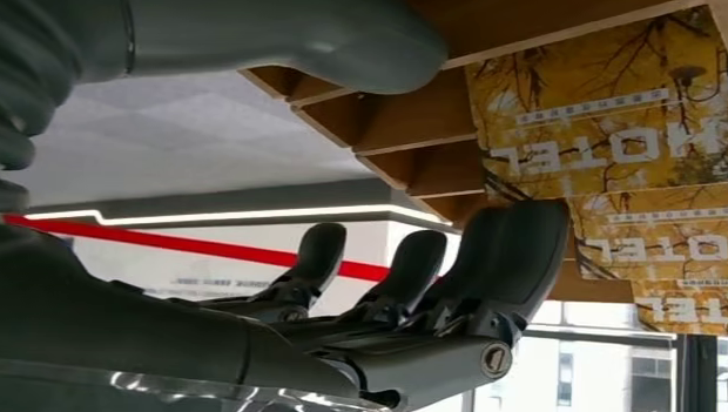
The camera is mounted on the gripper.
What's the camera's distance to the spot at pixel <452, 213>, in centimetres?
15.5 centimetres
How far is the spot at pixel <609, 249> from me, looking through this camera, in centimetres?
13.0 centimetres
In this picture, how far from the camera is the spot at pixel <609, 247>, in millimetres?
130 millimetres
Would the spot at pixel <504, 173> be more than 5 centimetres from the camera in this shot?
Yes
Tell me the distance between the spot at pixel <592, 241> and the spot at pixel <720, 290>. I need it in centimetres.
5.7 centimetres
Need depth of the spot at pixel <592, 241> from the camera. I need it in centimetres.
13.1 centimetres
